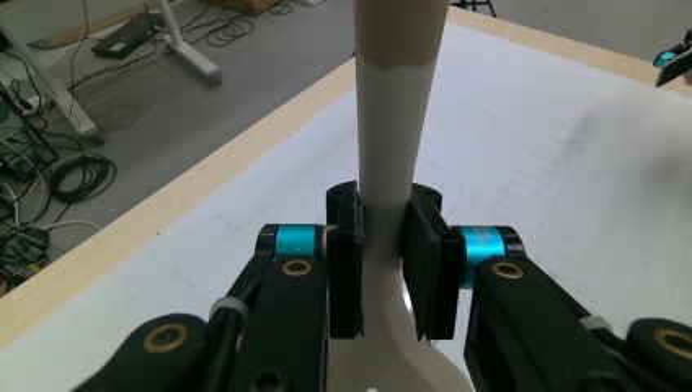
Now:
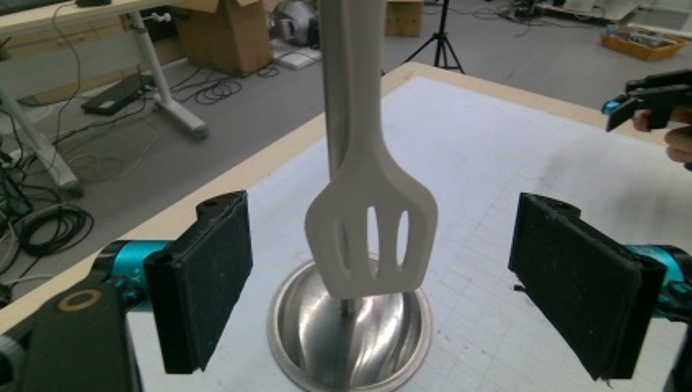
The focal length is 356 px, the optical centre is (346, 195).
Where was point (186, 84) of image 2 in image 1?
[196, 23]
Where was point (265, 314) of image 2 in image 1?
hidden
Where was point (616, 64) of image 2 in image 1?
out of view
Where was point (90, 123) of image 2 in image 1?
[103, 67]
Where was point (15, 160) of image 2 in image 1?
[34, 107]
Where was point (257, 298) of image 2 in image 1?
hidden
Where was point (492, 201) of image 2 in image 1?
[519, 166]
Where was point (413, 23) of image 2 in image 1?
out of view
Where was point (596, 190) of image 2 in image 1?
[633, 155]
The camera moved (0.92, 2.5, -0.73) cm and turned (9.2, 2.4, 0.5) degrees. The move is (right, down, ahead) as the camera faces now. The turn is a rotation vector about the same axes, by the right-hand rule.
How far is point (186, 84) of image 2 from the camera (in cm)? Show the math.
In image 1: (196, 23)
Lens distortion: small
Corrected for the turn = (196, 23) rotated by (-9.2, -2.4, -0.5) degrees = (187, 88)
Shift in y = 88 - 84 = 4 px, too small to triangulate
Depth: about 216.9 cm
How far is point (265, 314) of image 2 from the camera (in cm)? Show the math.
In image 1: hidden, so can't triangulate
Depth: about 32.9 cm
